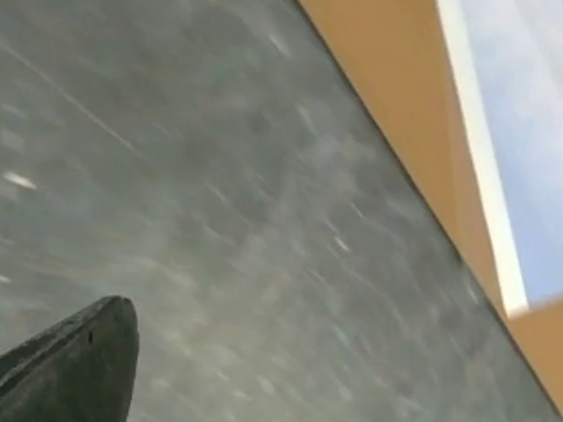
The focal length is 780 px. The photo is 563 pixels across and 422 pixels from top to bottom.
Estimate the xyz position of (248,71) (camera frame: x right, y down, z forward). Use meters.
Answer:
(-0.015, -0.070, 0.396)

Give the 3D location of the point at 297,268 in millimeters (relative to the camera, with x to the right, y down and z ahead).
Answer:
(9, 29, 398)

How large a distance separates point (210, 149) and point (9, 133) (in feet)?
0.293

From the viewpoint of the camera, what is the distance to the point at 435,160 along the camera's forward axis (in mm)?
430

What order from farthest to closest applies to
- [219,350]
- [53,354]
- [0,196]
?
[219,350], [0,196], [53,354]

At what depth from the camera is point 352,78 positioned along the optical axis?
1.358 feet

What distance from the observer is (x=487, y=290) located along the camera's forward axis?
43.8 centimetres

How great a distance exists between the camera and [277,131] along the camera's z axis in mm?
400

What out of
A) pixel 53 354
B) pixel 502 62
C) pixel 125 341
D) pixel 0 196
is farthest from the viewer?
pixel 502 62

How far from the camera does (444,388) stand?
0.428 metres

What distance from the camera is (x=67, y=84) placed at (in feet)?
1.187

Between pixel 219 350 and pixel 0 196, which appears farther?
pixel 219 350

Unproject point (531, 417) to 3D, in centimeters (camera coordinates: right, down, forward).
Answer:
(14.8, 12.3, 45.0)

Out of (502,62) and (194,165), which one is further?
(502,62)

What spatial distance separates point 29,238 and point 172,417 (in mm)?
103

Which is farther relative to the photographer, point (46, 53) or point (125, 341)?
point (46, 53)

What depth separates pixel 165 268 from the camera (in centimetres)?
37.2

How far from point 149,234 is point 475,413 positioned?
8.25 inches

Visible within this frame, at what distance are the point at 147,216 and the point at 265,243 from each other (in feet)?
0.195

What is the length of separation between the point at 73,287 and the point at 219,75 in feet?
0.401

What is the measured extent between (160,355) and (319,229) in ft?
0.332

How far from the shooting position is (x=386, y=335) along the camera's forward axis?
416mm

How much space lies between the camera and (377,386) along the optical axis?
0.411 meters
